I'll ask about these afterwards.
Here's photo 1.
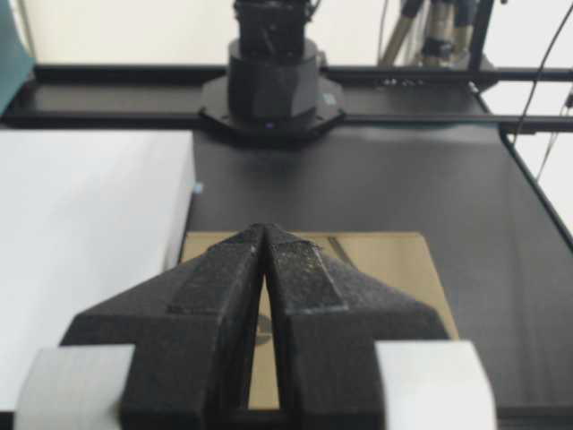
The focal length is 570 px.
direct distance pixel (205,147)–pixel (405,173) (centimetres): 25.4
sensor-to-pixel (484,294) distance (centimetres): 51.4
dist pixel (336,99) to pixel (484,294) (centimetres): 36.9
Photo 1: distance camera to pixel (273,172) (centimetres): 67.8
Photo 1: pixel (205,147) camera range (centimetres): 73.1
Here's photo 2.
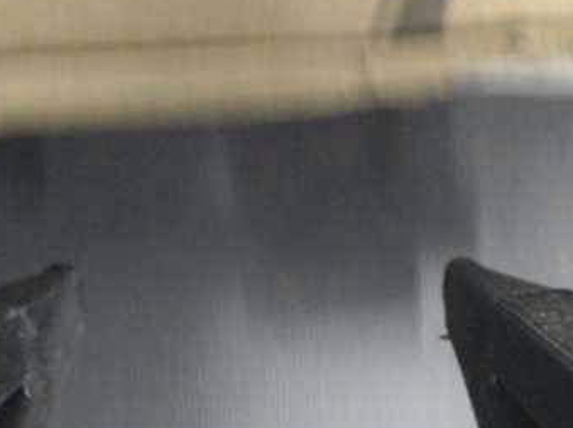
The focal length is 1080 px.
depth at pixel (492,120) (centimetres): 16.6
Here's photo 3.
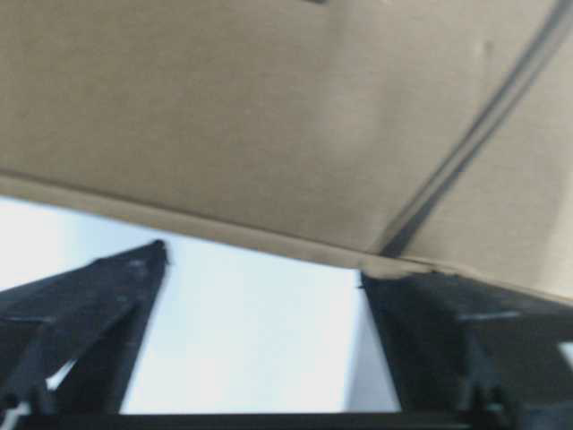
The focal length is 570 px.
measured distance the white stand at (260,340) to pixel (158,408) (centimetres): 6.5
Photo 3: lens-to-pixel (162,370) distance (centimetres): 28.7
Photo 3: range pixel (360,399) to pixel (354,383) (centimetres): 0.8
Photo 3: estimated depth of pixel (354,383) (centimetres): 27.8
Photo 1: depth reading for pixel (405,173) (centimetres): 68.7
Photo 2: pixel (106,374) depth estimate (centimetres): 16.6
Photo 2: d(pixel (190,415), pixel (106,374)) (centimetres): 1.4
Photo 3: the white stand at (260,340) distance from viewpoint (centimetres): 27.9
